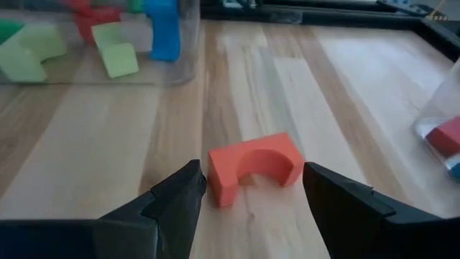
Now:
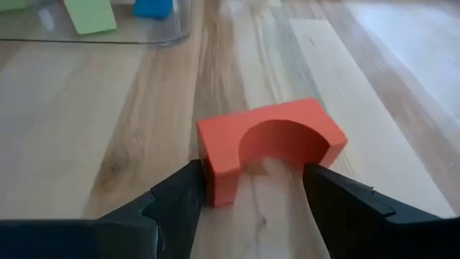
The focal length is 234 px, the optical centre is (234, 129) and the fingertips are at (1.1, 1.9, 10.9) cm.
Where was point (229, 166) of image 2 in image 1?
[231, 182]
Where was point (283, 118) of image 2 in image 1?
[265, 148]
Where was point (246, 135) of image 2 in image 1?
[241, 160]
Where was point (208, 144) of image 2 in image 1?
[217, 167]
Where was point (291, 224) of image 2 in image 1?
[271, 218]
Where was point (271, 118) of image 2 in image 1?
[257, 148]
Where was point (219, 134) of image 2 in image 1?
[224, 161]
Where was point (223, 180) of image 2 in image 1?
[227, 191]
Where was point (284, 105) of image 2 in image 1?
[266, 138]
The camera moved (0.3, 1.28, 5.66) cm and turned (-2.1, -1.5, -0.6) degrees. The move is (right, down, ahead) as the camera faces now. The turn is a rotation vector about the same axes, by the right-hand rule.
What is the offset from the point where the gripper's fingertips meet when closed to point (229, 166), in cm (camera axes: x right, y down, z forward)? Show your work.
In image 1: (231, 182)
Lens distortion: small
Without the rotation = (231, 182) rotated by (2.1, 1.5, 0.6) degrees = (237, 173)
Disparity in x = 237 - 229 = 8 px, too small to triangulate
Depth by eye ~ 8.9 cm
Right of the camera = (x - centre x) * depth / focal length = (229 - 234) * 8.9 / 234 = -0.2 cm
Down from the camera = (y - centre y) * depth / focal length = (166 - 129) * 8.9 / 234 = 1.4 cm
From the fingertips = (right, down, depth) - fingertips = (-0.2, 1.4, 8.9) - (1.1, 1.9, 10.9) = (-1.3, -0.5, -2.0) cm
If I closed now, would that point be between the fingertips? maybe
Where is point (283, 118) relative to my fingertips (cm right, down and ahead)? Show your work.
In image 1: (265, 148)
Lens distortion: small
Without the rotation = (265, 148) rotated by (2.1, 1.5, 0.6) degrees = (271, 140)
Disparity in y = 140 - 118 = 22 px
Pixels from centre = 140 - 129 = 11 px
Depth = (focal length * move down - pixels from centre * move ahead) / disparity = (234 * 1.28 - 11 * 5.66) / 22 = (299.52 - 62.26) / 22 = 237.26 / 22 = 10.8 cm
Right of the camera = (x - centre x) * depth / focal length = (283 - 234) * 10.8 / 234 = 2.3 cm
Down from the camera = (y - centre y) * depth / focal length = (118 - 129) * 10.8 / 234 = -0.5 cm
From the fingertips = (right, down, depth) - fingertips = (2.3, -0.5, 10.8) - (1.1, 1.9, 10.9) = (1.2, -2.4, -0.1) cm
If I closed now, would that point be between the fingertips? no
